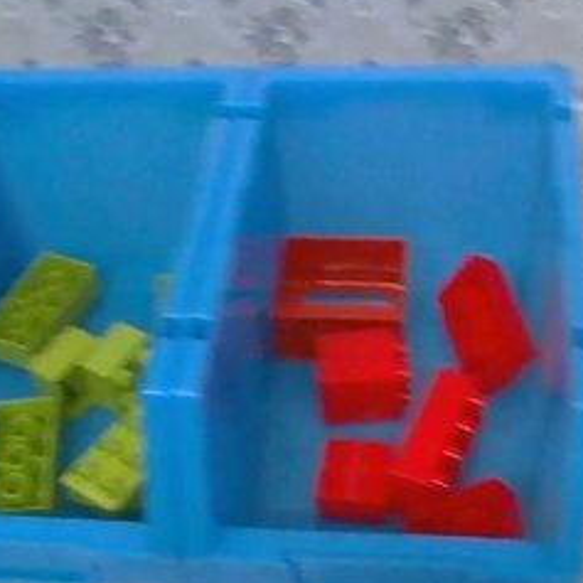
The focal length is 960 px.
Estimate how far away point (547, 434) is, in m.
0.379
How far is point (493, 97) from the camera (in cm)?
44.4
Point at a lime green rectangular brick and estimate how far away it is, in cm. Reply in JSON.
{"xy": [109, 377], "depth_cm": 45.2}
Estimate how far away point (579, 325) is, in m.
0.344
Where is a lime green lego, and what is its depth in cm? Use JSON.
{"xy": [55, 296], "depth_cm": 50.0}
